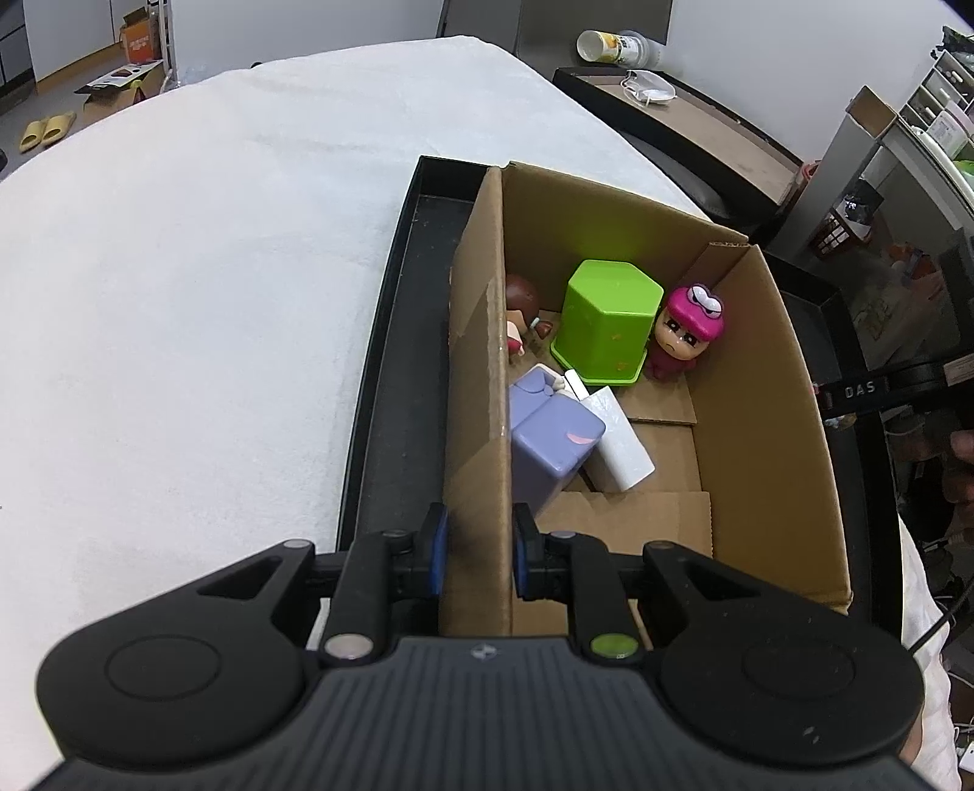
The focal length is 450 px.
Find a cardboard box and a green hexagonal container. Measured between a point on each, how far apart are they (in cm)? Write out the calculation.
Cardboard box: at (742, 484), depth: about 21.1 cm
Green hexagonal container: at (610, 308), depth: about 21.1 cm
Difference across the image: about 11.7 cm
Depth difference = 21.1 - 21.1 = 0.0 cm
Total distance = sqrt(difference across the image^2 + depth difference^2) = sqrt(11.7^2 + 0.0^2) = 11.7 cm
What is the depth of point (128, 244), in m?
0.24
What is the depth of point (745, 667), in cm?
5.0
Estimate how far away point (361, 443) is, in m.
0.20
